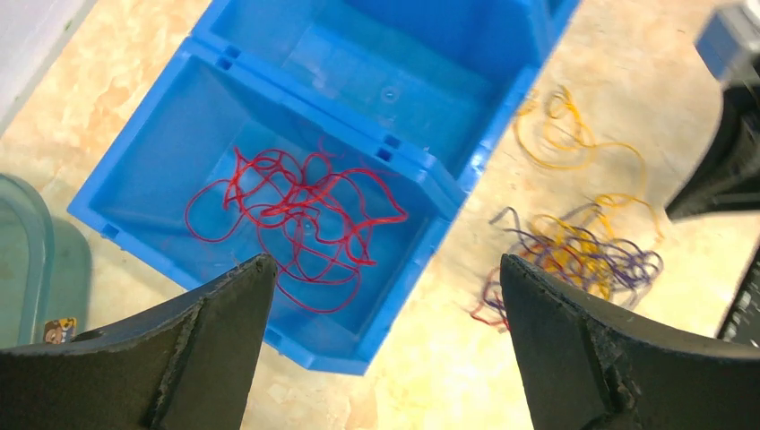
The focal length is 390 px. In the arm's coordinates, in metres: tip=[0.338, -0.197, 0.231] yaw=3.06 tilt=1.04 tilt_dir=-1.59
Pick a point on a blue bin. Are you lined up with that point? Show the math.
Blue bin: pixel (418, 69)
Spot straight below the gripper: (406, 273)
Error right in the image ~ 0.010 m
Error up in the image ~ 0.204 m
Image right, in the arm's axes = (cos(yaw), sin(yaw)) = (cos(3.06), sin(3.06)) = (-0.997, 0.082)
Image up, in the arm's axes = (-sin(yaw), cos(yaw)) = (-0.082, -0.997)
Move = error right * image right + error up * image up = 0.010 * (-0.997, 0.082) + 0.204 * (-0.082, -0.997) = (-0.027, -0.203) m
New position = tip + move = (0.338, -0.197) + (-0.027, -0.203) = (0.311, -0.400) m
Length of the move = sqrt((-0.027)**2 + (-0.203)**2) = 0.205 m
Lined up (within 0.02 m)? 0.205 >= 0.02, so no
